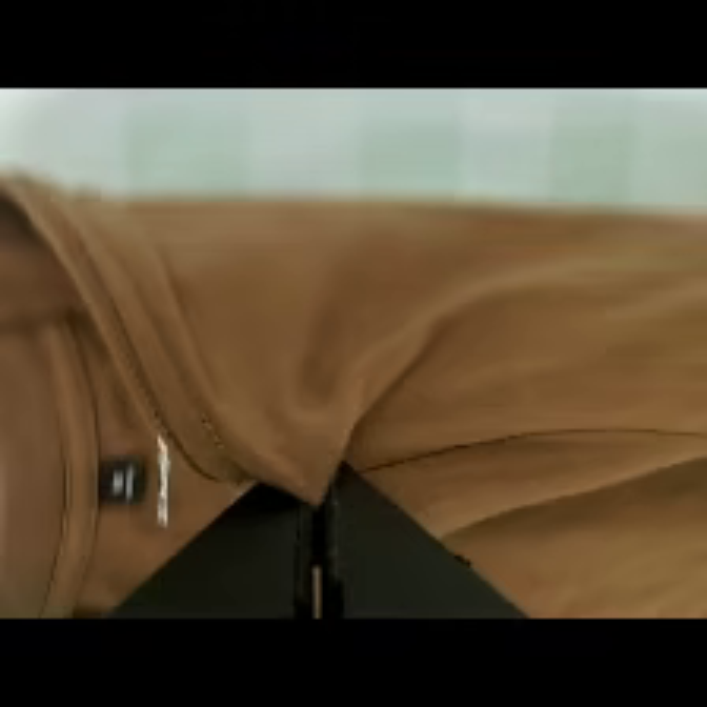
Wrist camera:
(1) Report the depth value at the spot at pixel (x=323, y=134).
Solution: I'd estimate 252 millimetres.
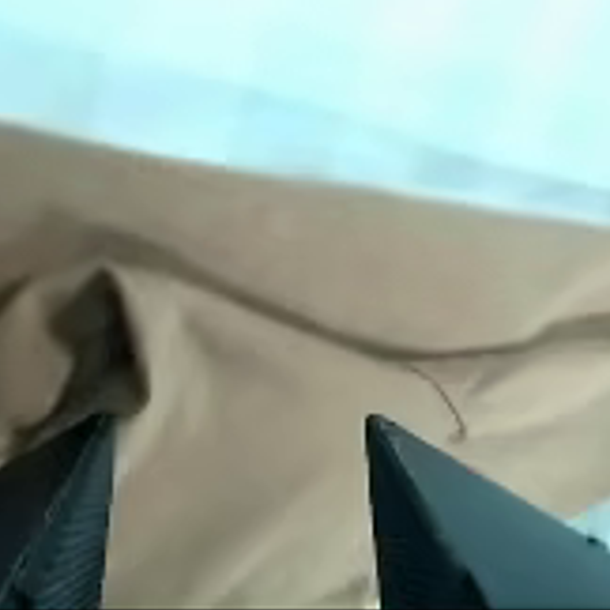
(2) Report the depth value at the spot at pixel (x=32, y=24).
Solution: I'd estimate 165 millimetres.
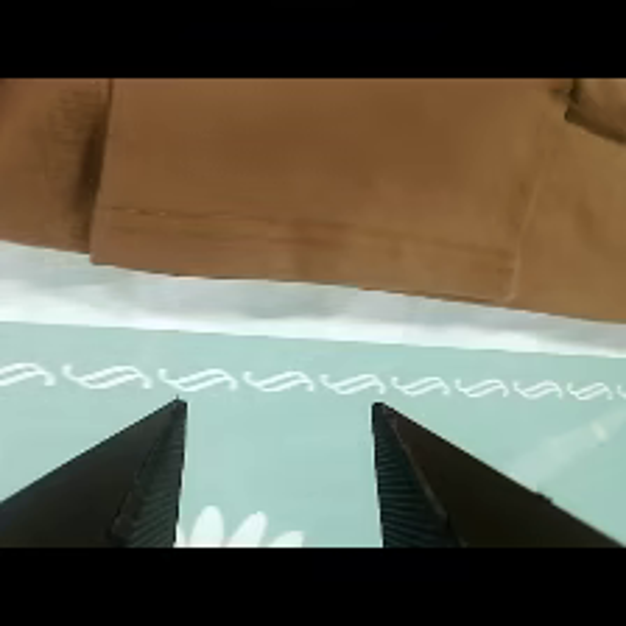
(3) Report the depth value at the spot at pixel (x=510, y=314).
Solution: I'd estimate 316 millimetres.
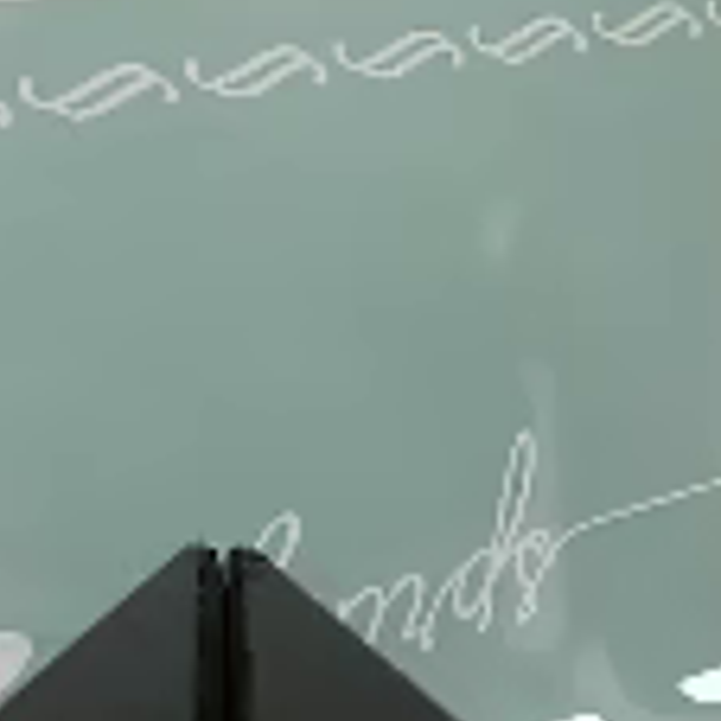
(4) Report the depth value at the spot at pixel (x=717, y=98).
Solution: I'd estimate 374 millimetres.
